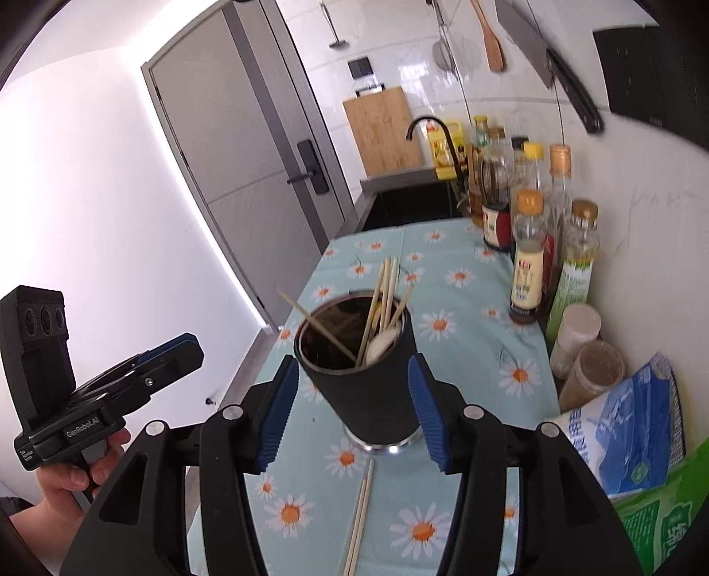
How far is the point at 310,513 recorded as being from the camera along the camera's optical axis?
0.787ft

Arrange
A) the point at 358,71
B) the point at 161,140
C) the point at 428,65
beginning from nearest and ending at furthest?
the point at 428,65
the point at 358,71
the point at 161,140

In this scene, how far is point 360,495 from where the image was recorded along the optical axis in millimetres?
247

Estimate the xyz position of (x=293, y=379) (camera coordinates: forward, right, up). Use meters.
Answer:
(0.109, -0.025, -0.036)

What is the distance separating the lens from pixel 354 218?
907 millimetres

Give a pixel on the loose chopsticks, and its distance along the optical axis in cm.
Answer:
[361, 510], 23.1 cm

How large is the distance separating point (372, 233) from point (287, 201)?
0.746 metres

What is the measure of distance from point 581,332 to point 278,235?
4.822ft

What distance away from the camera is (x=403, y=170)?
106.0 cm

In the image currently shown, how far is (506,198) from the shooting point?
44.0 cm

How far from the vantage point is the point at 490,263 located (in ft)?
1.629

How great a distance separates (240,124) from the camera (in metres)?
1.075

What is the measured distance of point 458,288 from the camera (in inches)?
18.60

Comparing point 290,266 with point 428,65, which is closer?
point 428,65

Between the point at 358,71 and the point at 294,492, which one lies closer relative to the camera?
the point at 294,492

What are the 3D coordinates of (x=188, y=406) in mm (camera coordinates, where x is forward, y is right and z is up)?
(1300, -968, -667)

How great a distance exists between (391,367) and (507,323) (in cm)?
26.6

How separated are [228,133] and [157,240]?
0.695 metres
